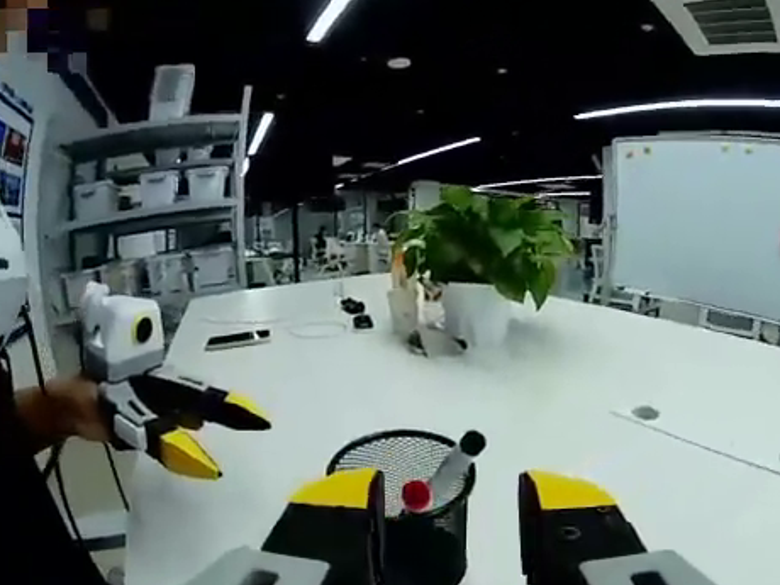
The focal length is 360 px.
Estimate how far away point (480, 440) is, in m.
0.195
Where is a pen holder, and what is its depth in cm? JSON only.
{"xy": [424, 560], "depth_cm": 17.5}
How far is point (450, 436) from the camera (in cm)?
41.3
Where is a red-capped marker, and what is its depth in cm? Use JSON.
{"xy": [414, 492], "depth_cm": 15.8}
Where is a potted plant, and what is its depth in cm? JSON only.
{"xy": [492, 250], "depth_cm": 65.1}
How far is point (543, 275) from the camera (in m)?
0.719
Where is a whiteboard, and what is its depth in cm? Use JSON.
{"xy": [704, 211], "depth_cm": 96.4}
